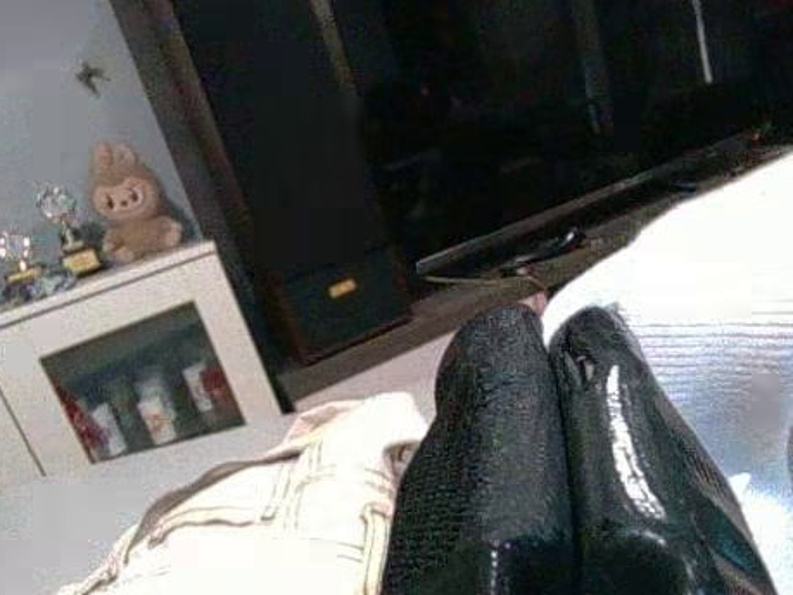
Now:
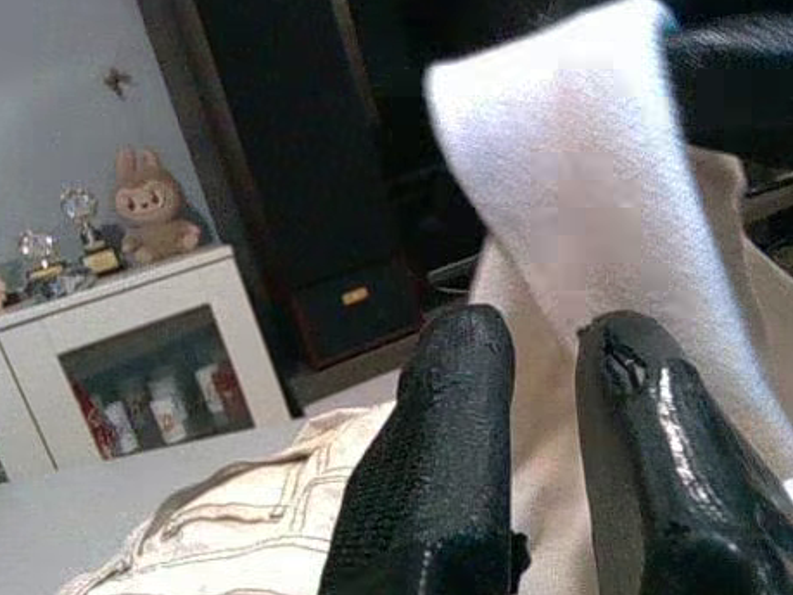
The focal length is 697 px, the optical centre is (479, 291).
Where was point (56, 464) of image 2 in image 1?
[42, 469]
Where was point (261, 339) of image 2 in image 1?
[249, 335]
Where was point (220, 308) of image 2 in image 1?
[205, 305]
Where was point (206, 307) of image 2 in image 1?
[190, 304]
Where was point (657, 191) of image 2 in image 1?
moved
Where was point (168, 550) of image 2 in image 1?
[155, 558]
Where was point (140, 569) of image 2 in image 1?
[127, 579]
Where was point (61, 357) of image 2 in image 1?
[43, 360]
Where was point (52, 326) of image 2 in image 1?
[32, 329]
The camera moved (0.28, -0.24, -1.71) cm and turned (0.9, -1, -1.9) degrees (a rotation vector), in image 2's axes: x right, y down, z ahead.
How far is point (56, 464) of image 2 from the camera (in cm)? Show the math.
Same point in image 1: (42, 469)
Lens distortion: small
Without the rotation = (42, 469) rotated by (-0.9, 1, 1.9) degrees = (51, 464)
Shift in x = 51 − 56 = -5 px, too small to triangulate
Estimated depth ≈ 113.0 cm
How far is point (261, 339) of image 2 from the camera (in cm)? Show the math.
Same point in image 1: (249, 335)
Lens distortion: small
Without the rotation = (249, 335) rotated by (-0.9, 1, 1.9) degrees = (261, 338)
Shift in y = 338 − 339 = -1 px, too small to triangulate
Estimated depth ≈ 127.2 cm
